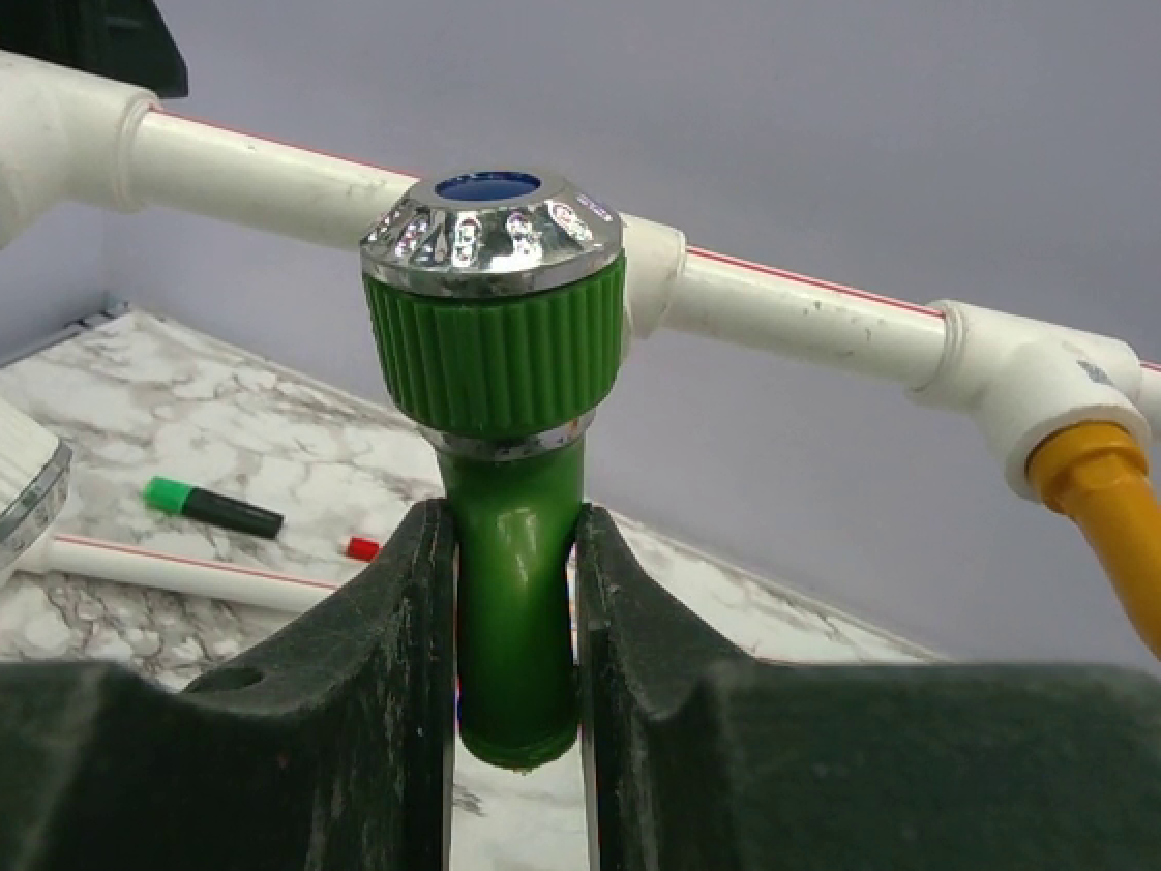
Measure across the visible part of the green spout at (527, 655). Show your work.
Physical span ≈ 4.6 cm
Edges: (511, 461), (536, 764)
Span in pixels = √((536 - 511)² + (764 - 461)²) = 304 px
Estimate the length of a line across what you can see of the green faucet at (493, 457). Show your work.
Physical span ≈ 8.7 cm
Edges: (493, 172), (493, 764)
Span in pixels = 764 - 172 = 592 px
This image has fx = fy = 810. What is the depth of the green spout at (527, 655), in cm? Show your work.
Depth = focal length × physical span / span in pixels = 810 × 4.6 / 304 = 12.3 cm
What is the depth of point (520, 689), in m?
0.121
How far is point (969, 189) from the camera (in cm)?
55.7
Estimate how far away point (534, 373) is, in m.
0.106
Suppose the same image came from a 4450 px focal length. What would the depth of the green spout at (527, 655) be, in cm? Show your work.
Depth = focal length × physical span / span in pixels = 4450 × 4.6 / 304 = 67.3 cm
